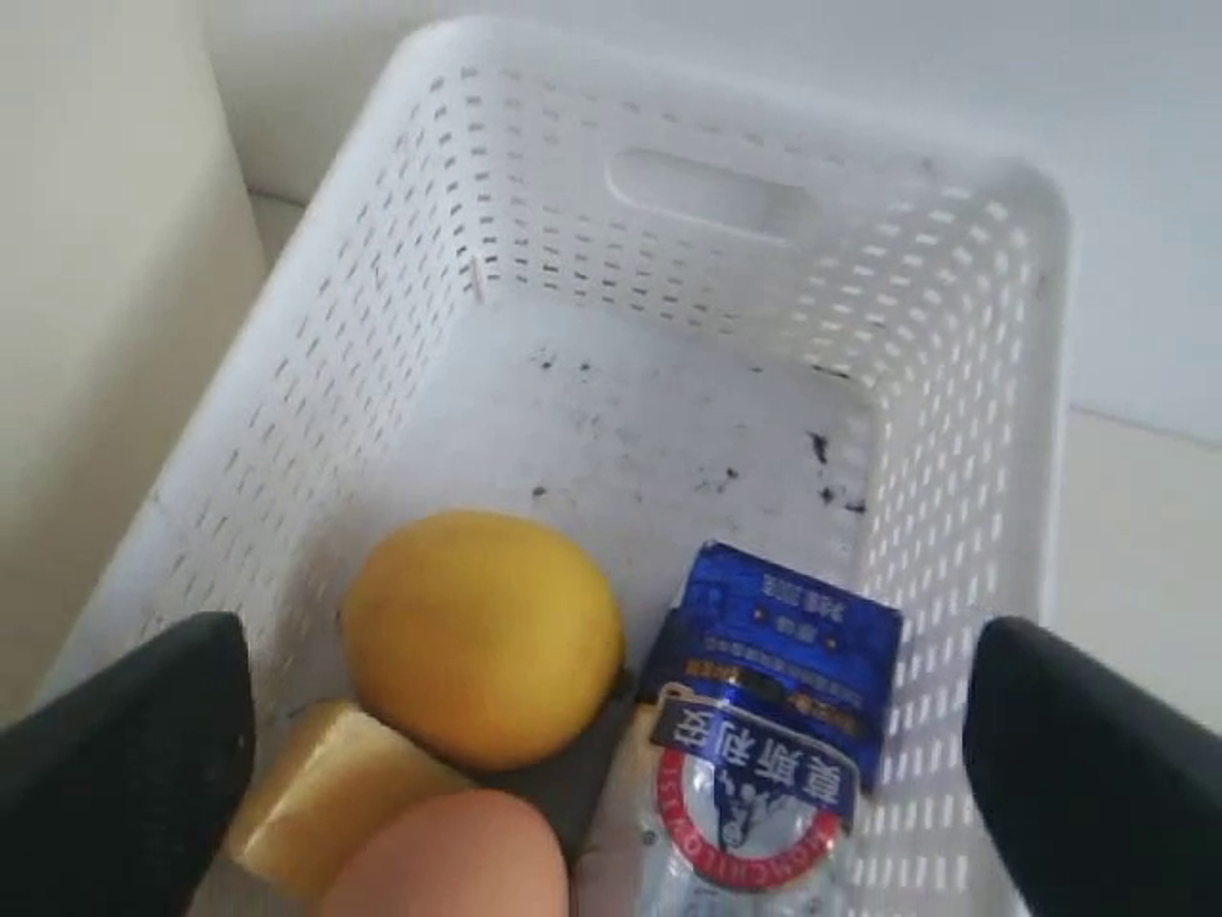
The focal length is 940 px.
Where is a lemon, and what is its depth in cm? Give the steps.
Location: (482, 637)
Edges: (367, 561), (600, 707)
Size in the image = sqrt((600 - 367)**2 + (707 - 561)**2) = 275 px
Physical size ~ 5.8 cm
Distance = focal length * physical size / size in the image = 940 * 5.8 / 275 = 19.8 cm
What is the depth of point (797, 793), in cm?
17.8
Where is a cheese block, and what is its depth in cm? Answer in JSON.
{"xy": [316, 784], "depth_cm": 17.5}
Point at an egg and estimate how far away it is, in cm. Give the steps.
Location: (449, 862)
Edges: (358, 853), (560, 853)
Size in the image = 560 - 358 = 202 px
Physical size ~ 3.6 cm
Distance = focal length * physical size / size in the image = 940 * 3.6 / 202 = 16.8 cm
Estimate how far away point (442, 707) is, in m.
0.184
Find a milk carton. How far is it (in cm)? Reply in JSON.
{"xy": [755, 767], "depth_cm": 17.9}
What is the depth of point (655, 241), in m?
0.248
